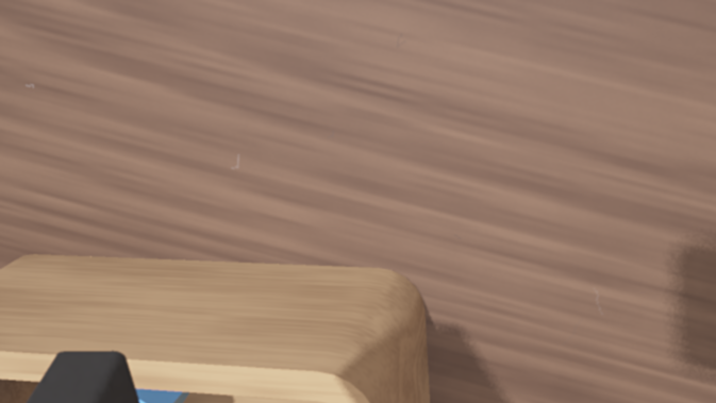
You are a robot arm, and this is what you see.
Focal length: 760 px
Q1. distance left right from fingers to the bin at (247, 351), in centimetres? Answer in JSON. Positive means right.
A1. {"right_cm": -4}

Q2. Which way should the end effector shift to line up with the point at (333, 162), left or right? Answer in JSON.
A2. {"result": "left"}

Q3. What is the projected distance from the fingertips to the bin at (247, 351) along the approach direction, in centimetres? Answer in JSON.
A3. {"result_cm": 6}

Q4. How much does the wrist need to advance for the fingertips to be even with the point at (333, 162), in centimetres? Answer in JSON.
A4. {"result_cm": 11}

